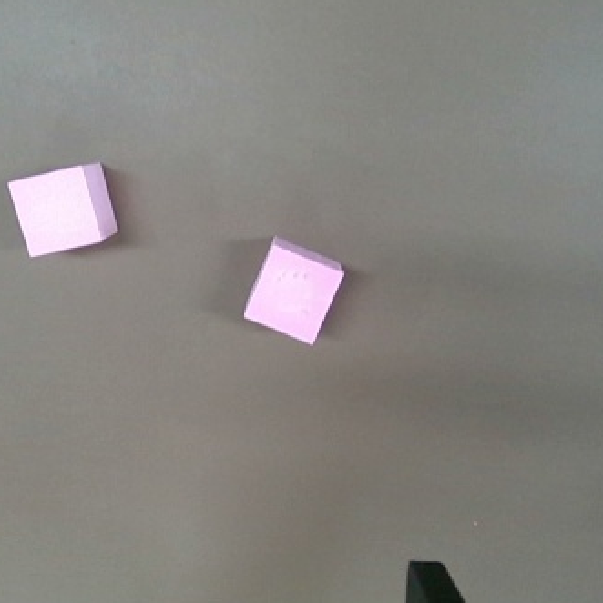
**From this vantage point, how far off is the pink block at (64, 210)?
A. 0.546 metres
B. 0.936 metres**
A. 0.546 metres

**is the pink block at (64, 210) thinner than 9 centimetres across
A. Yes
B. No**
A. Yes

